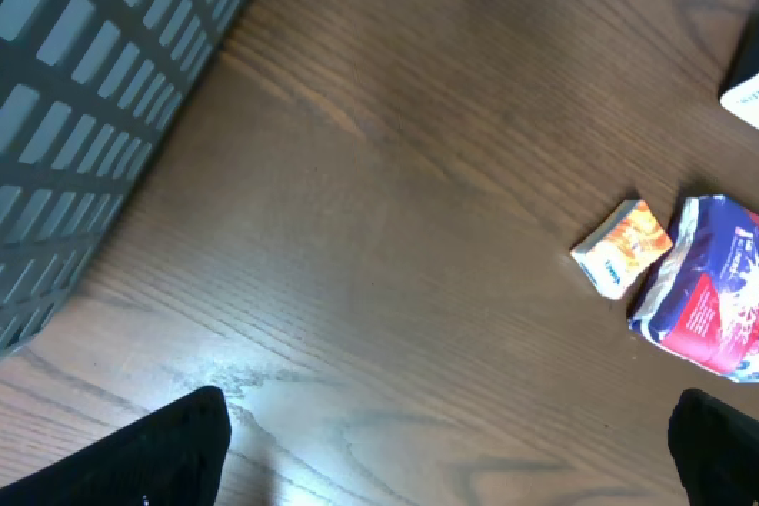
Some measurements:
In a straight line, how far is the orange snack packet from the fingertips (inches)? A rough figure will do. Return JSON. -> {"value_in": 13}
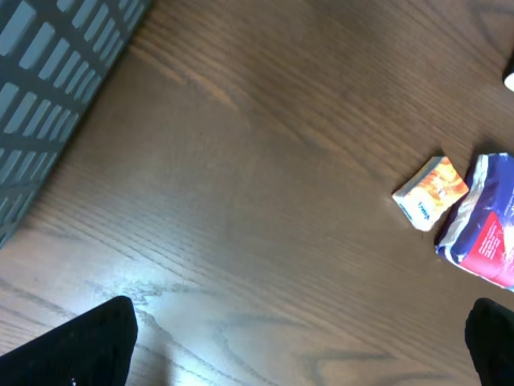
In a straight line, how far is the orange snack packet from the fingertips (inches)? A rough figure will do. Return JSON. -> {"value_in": 13}
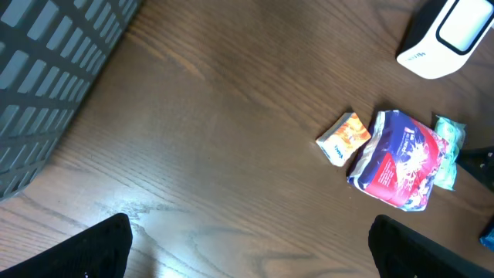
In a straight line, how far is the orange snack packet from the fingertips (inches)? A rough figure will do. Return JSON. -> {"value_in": 13}
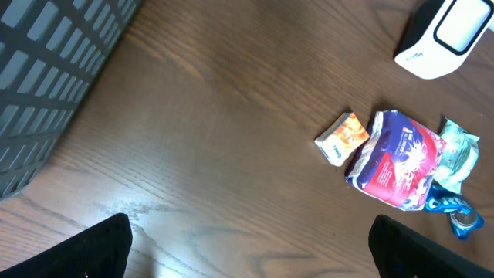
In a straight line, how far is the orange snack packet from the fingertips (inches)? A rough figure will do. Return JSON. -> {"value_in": 13}
